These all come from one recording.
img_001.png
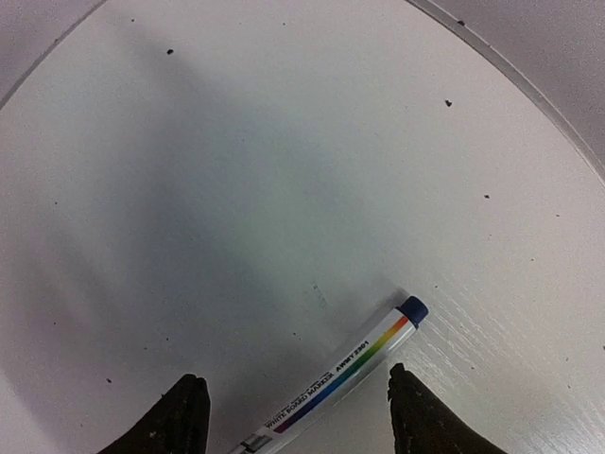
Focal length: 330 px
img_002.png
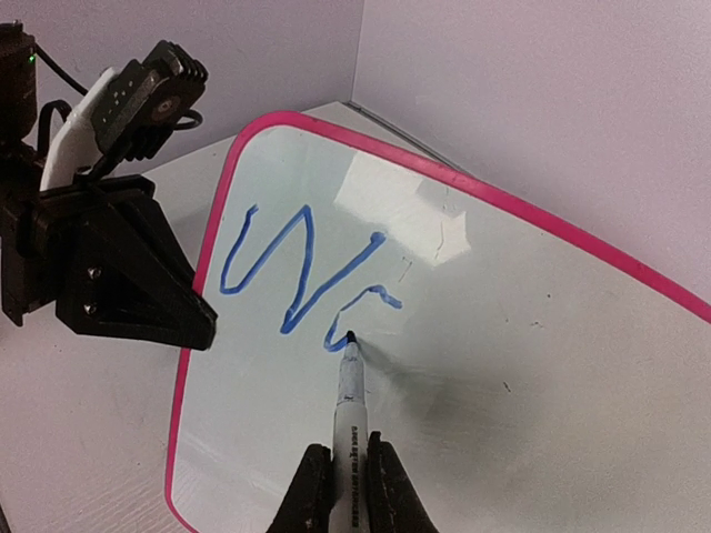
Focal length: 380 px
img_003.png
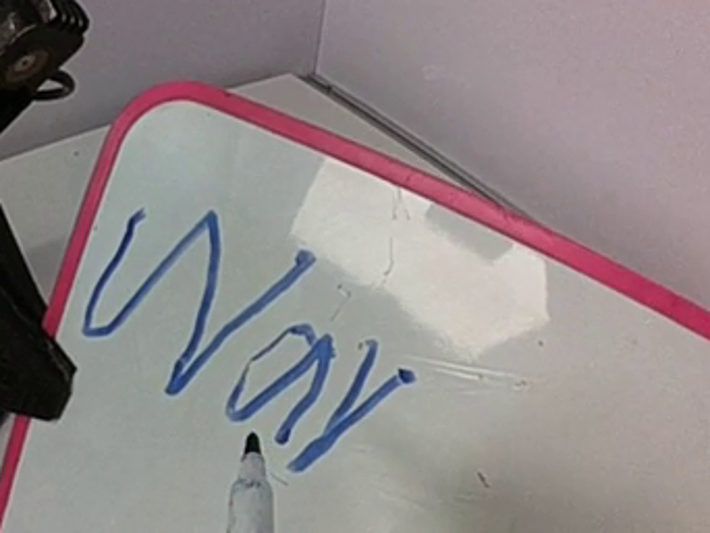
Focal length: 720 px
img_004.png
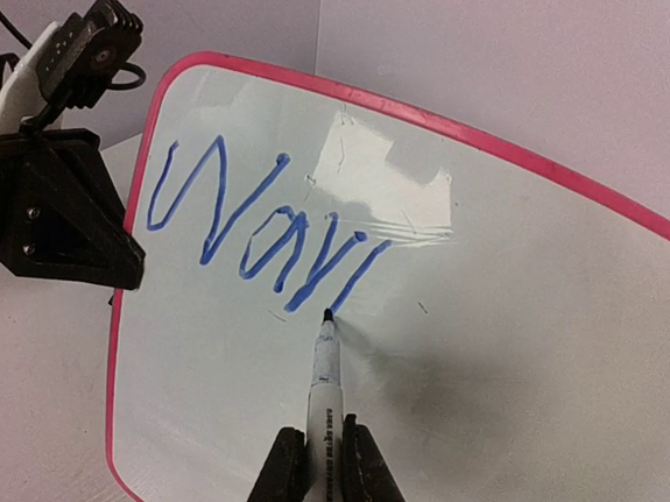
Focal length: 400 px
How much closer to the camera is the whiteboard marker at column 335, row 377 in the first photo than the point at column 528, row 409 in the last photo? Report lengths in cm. 2.3
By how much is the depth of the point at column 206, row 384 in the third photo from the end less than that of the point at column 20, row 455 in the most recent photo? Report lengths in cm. 5.5
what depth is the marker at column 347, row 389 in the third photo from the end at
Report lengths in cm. 11.6
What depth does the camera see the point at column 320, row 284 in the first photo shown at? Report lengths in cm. 11.0
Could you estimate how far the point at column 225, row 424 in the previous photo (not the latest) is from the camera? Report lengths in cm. 18.8
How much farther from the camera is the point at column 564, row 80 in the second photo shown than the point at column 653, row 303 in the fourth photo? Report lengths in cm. 29.5
